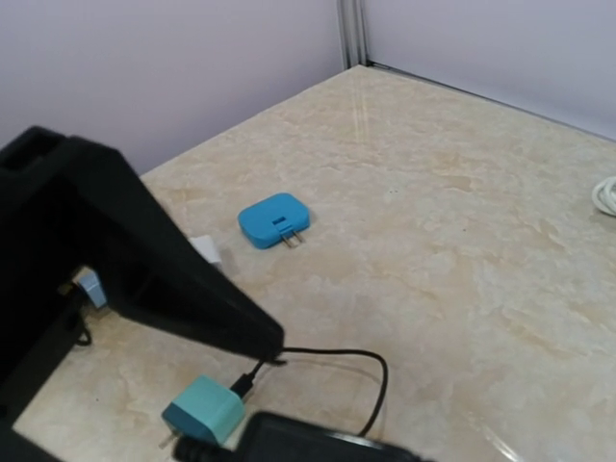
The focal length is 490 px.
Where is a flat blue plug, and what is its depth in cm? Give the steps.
Position in the image: (274, 219)
Endpoints: (245, 237), (306, 207)
Span in pixels = √((306 − 245)² + (237 − 207)²) = 68 px
Physical span ≈ 7.0 cm
Depth = focal length × physical span / span in pixels = 490 × 7.0 / 68 = 50.4 cm
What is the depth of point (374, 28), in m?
0.807
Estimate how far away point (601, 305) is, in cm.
36.5
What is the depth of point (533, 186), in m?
0.497
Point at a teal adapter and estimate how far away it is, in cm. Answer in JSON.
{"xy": [203, 409], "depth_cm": 32.3}
